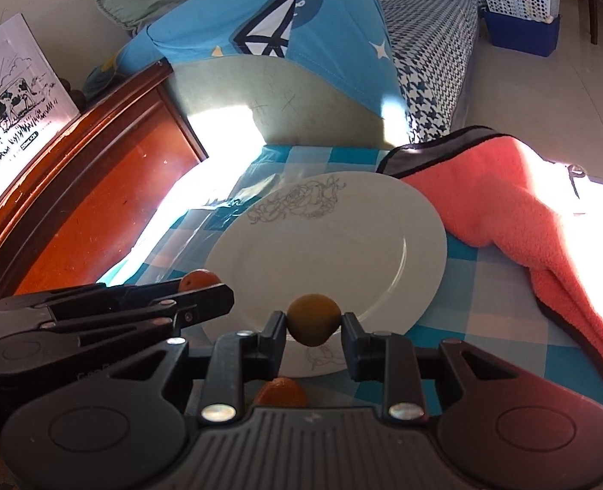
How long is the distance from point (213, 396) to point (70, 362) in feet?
0.197

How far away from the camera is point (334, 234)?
0.886 feet

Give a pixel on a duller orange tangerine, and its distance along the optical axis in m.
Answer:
[314, 319], 0.137 m

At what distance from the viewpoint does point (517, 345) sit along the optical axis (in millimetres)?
157

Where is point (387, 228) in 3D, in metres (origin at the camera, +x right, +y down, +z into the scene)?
(0.068, -0.013, 0.248)

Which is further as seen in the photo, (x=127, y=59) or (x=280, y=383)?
(x=127, y=59)

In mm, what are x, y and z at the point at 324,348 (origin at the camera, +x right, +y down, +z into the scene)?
(14, 65, 191)

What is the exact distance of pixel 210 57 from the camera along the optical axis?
33.3 cm

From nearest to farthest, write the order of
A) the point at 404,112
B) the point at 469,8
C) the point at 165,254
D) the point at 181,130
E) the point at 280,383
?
the point at 280,383 < the point at 404,112 < the point at 165,254 < the point at 181,130 < the point at 469,8

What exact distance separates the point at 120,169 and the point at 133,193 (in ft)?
0.126

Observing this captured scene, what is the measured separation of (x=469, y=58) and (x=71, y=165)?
1050 mm

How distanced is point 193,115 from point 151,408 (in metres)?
0.464

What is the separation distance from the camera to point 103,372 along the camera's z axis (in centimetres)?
6.5

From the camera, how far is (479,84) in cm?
98.5

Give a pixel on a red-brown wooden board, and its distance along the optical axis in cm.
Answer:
(81, 196), 32.5 cm

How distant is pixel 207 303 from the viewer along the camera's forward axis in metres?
0.160

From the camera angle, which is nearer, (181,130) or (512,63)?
(181,130)

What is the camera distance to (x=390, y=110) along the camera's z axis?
30.9 centimetres

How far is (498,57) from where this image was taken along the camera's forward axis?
108.4cm
